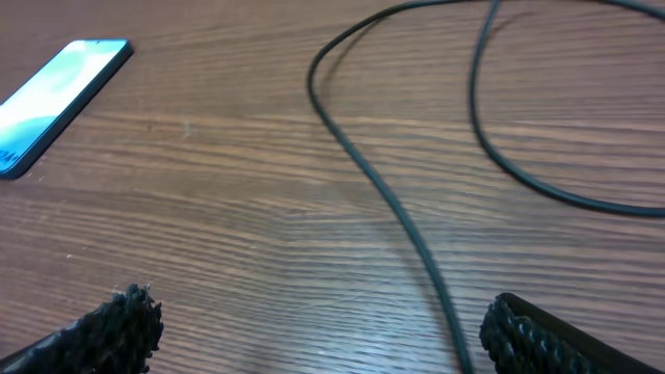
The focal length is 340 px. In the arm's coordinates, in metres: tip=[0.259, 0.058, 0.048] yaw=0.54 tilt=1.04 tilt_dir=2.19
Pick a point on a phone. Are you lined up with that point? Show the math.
Phone: pixel (43, 107)
Spot straight below the gripper: (348, 346)
Gap right in the picture ≈ -0.246 m
Gap up in the picture ≈ 0.180 m
Picture right, in the arm's axes = (cos(yaw), sin(yaw)) = (cos(0.54), sin(0.54)) = (0.858, 0.514)
Picture up, in the arm's axes = (-sin(yaw), cos(yaw)) = (-0.514, 0.858)
Move = gap right × picture right + gap up × picture up = -0.246 × (0.858, 0.514) + 0.180 × (-0.514, 0.858) = (-0.304, 0.028) m
Target = tip + move = (0.259, 0.058) + (-0.304, 0.028) = (-0.045, 0.086) m
Length of the move = √((-0.304)² + 0.028²) = 0.305 m
Lined up (within 0.02 m)? 0.305 ≥ 0.02, so no
